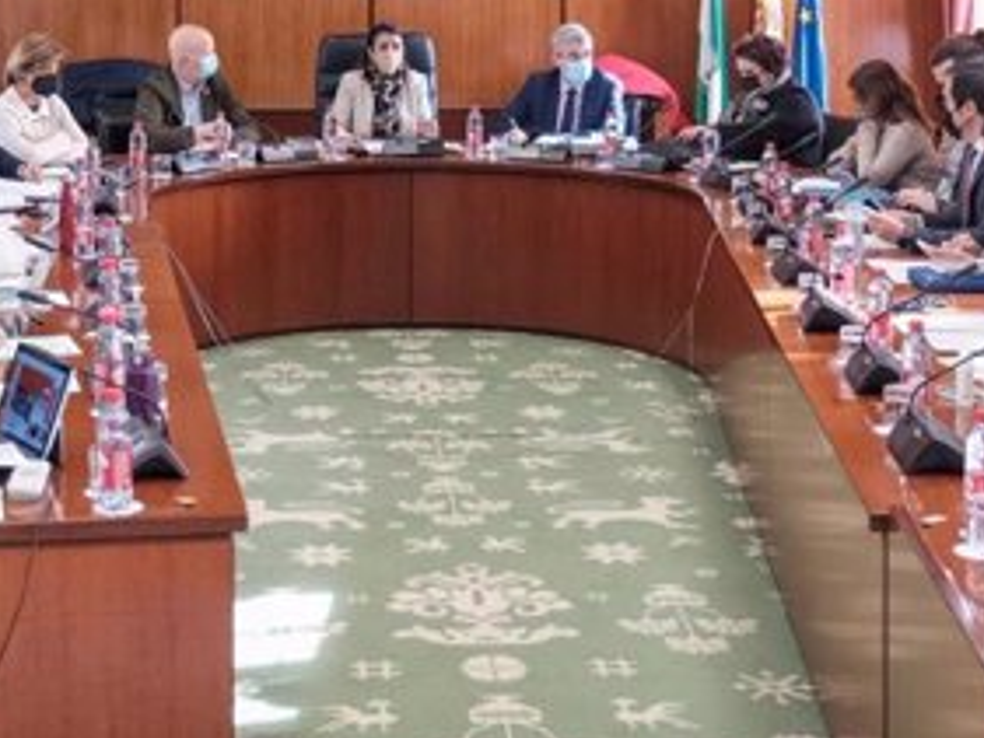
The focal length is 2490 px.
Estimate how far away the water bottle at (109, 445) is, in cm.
399.4
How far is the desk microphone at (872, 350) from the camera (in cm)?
507.8
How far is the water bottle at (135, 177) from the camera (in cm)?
857.0
